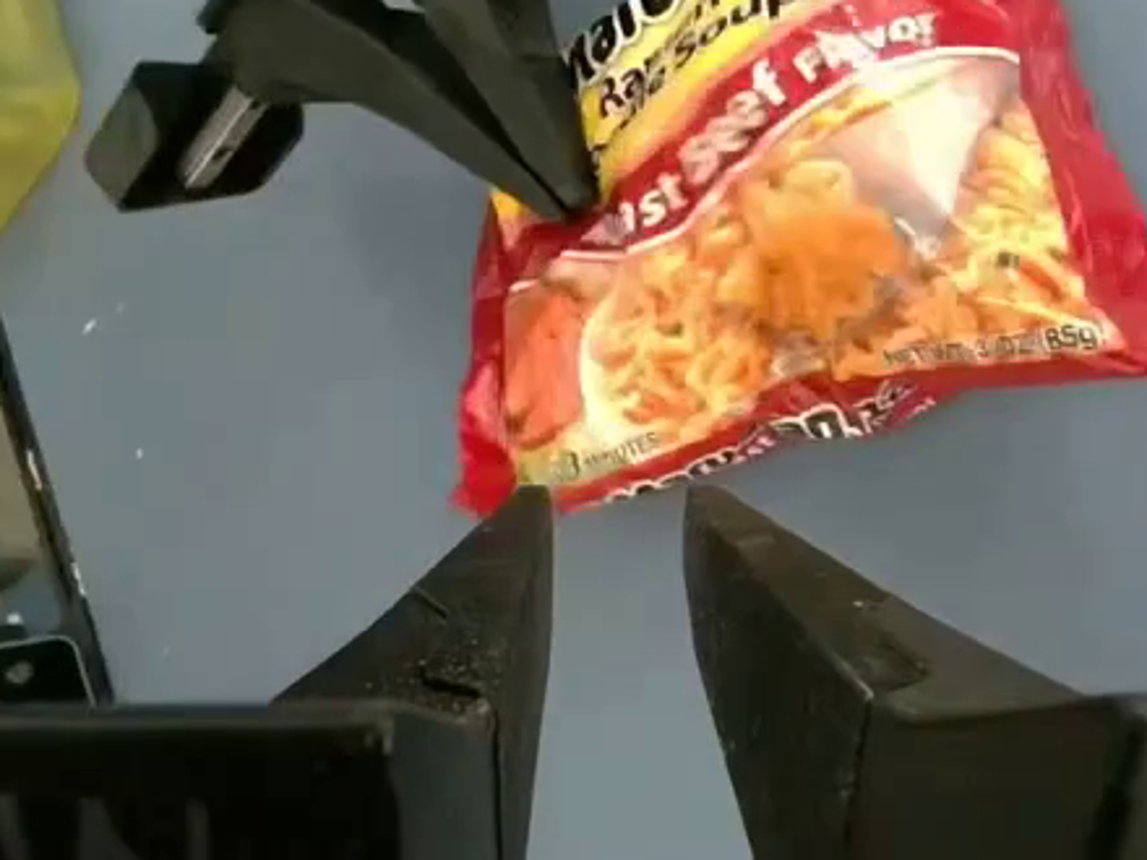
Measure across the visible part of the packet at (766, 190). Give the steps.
Actual size ≈ 12.8 cm
Edges: (480, 253), (1094, 119)
Size in the image = √((1094 − 480)² + (253 − 119)²) = 628 px
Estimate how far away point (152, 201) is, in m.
0.228
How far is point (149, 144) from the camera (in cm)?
20.9
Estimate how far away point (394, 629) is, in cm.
6.8
